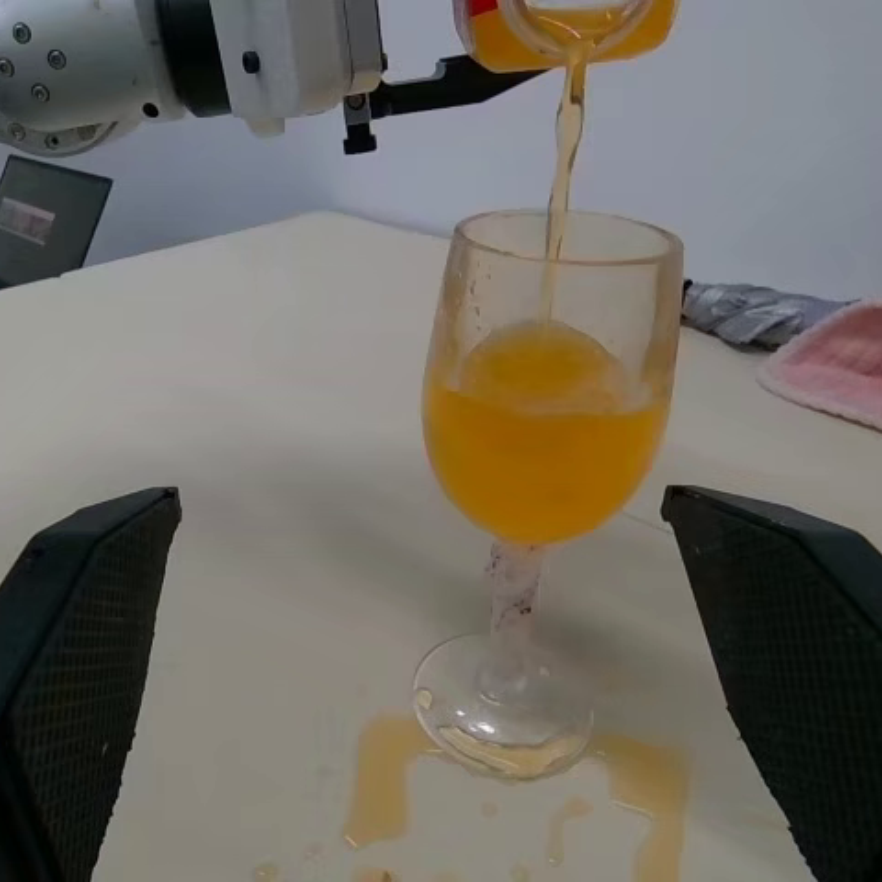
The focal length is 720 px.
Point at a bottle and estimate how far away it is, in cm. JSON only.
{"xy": [625, 32], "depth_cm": 19.4}
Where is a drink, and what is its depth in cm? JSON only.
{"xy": [539, 432], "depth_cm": 19.0}
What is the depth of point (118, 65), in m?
0.239
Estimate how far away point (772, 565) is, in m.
0.078
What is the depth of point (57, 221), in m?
1.090
